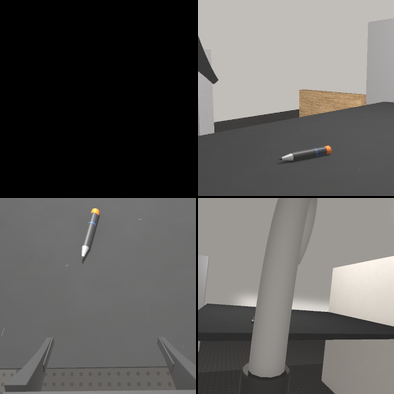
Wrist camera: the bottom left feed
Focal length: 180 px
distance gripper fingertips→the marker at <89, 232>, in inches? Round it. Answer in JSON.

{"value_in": 11}

